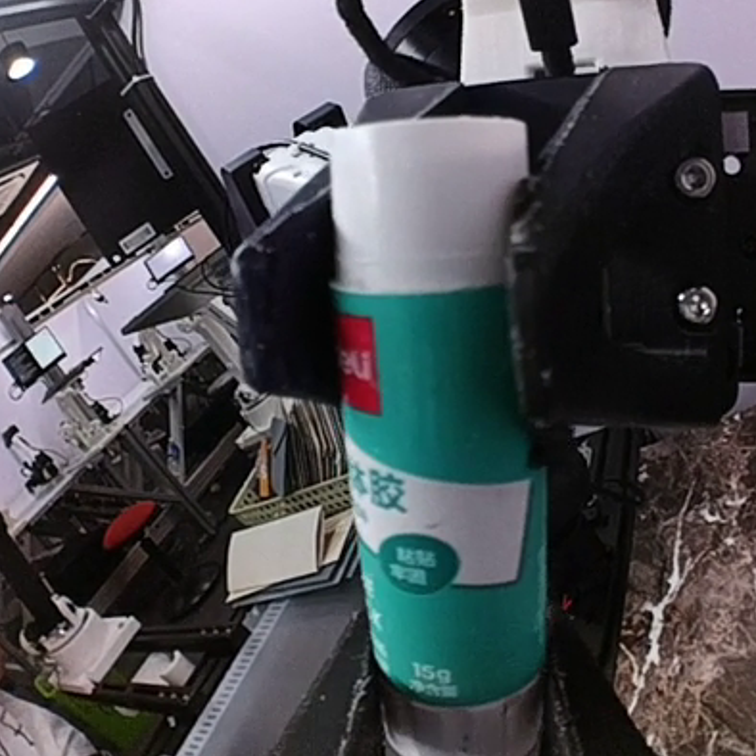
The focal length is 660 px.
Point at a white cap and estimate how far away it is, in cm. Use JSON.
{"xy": [423, 189], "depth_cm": 6.1}
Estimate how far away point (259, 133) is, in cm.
65.6
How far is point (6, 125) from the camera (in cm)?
365.5
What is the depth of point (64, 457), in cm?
297.9
